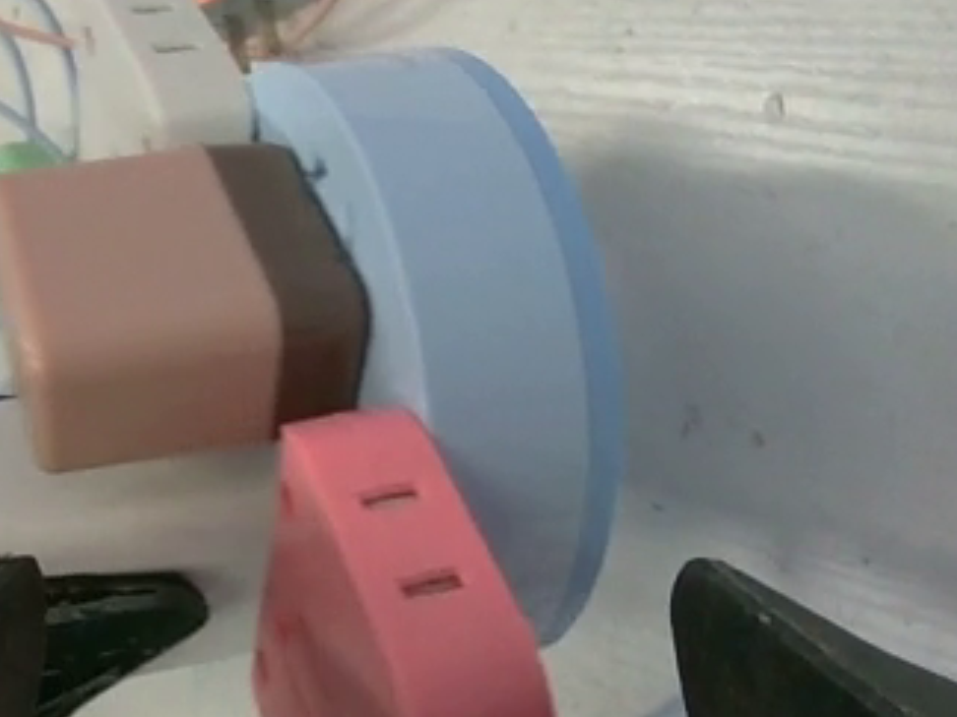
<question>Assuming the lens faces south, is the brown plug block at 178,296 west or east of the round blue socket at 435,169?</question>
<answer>East.</answer>
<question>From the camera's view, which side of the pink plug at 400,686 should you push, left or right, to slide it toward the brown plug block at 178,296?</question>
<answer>Right.</answer>
